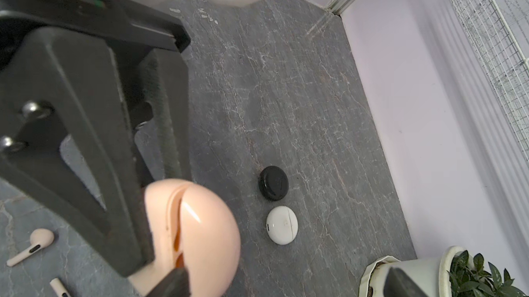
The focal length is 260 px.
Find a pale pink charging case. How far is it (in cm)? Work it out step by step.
Position in the image: (192, 221)
Edges: (152, 239), (239, 255)
Apparent size = sqrt((239 - 152)**2 + (255 - 239)**2) = 88 px
Actual size ~ 3.2 cm
Distance = focal length * actual size / apparent size = 260 * 3.2 / 88 = 9.5 cm
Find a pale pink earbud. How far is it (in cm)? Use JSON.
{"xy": [41, 237], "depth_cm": 23.0}
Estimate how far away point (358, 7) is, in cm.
75.4
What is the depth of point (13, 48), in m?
0.08
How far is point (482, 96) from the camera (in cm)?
52.6
